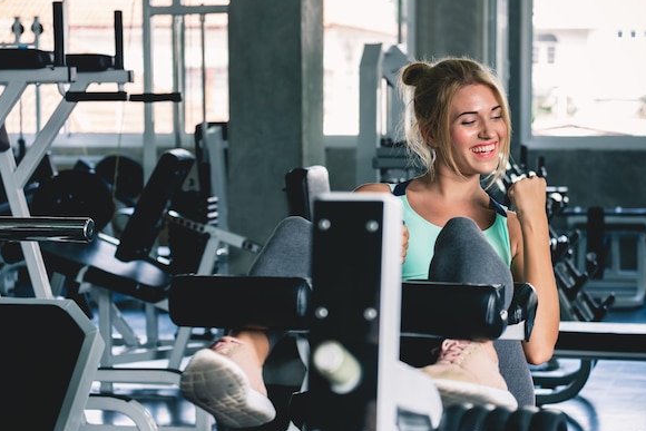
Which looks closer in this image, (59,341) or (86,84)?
(59,341)

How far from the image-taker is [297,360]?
555 centimetres

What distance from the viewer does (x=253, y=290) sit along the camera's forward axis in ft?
5.97

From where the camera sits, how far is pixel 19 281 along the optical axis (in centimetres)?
992

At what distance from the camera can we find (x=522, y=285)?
6.61ft

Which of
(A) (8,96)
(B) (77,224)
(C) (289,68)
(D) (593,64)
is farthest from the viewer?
(D) (593,64)

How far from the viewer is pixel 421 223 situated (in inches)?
108

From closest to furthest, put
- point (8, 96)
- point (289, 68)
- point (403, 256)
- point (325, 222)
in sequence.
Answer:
point (325, 222) < point (403, 256) < point (8, 96) < point (289, 68)

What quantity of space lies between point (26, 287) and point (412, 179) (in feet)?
23.0

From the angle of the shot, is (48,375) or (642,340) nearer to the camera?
(48,375)

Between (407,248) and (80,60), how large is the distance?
5.24 feet

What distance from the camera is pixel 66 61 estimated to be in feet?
12.7

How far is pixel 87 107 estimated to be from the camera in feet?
37.6

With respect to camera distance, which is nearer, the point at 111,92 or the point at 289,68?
the point at 111,92

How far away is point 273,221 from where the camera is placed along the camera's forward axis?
6.30m

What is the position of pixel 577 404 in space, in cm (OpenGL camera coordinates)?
(90, -67, -550)

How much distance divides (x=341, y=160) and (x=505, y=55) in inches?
52.9

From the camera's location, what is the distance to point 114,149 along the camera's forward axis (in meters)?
11.2

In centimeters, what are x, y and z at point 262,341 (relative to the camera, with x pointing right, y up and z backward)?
(-8, -17, -207)

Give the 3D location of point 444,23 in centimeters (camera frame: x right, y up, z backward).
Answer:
(81, 128, -1034)

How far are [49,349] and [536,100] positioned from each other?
8.22 meters

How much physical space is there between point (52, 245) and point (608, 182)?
5646 millimetres

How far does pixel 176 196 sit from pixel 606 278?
335cm
